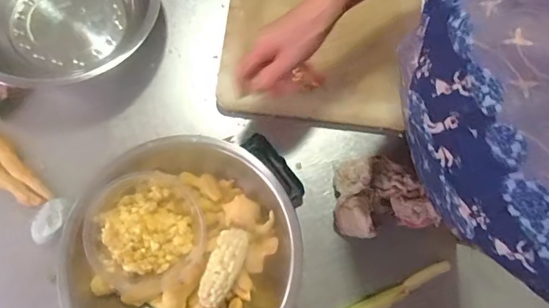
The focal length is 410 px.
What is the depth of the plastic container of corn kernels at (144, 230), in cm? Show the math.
Endpoints: (141, 171), (141, 305)
Actual size: about 17.2 cm
Size in pixels = 305 - 171 = 134 px
Depth = focal length * actual size / size in pixels = 410 * 17.2 / 134 = 52.6 cm
